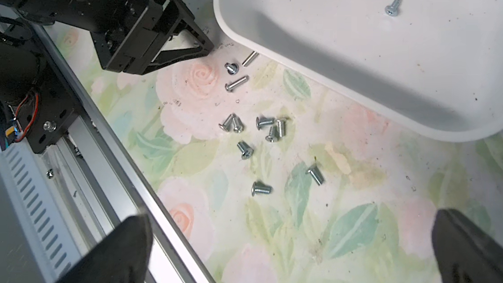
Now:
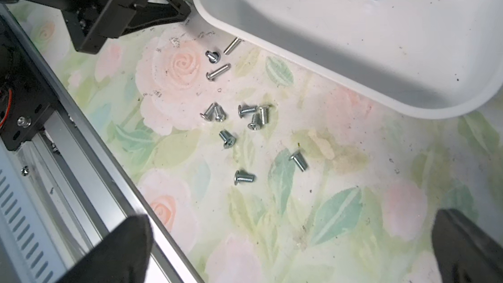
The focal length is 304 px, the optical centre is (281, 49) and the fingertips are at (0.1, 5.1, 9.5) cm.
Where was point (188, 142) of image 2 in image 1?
[206, 152]
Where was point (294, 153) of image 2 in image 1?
[311, 166]
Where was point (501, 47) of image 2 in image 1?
out of view
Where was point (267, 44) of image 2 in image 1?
[284, 59]
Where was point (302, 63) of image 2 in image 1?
[318, 79]
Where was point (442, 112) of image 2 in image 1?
[460, 135]
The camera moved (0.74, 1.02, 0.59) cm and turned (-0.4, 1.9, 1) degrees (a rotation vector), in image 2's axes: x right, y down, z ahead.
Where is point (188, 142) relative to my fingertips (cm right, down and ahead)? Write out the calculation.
Same point in image 1: (206, 152)
Lens distortion: small, but non-square pixels can throw off triangulation
Depth ≈ 29.5 cm
Right of the camera ≈ -9.1 cm
Down from the camera ≈ 8.4 cm
From the fingertips = (right, down, depth) − fingertips = (-9.1, 8.4, 29.5) − (0.1, 5.1, 9.5) = (-9.2, 3.3, 20.0) cm
Between the fingers? no
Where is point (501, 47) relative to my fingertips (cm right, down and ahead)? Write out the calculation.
Same point in image 1: out of view, so can't triangulate
Depth ≈ 19.5 cm
Right of the camera = (x − centre x) × depth / focal length = (501 − 281) × 19.5 / 304 = 14.1 cm
Down from the camera = (y − centre y) × depth / focal length = (47 − 49) × 19.5 / 304 = -0.1 cm
From the fingertips = (right, down, depth) − fingertips = (14.1, -0.1, 19.5) − (0.1, 5.1, 9.5) = (14.0, -5.2, 10.0) cm
Between the fingers? no
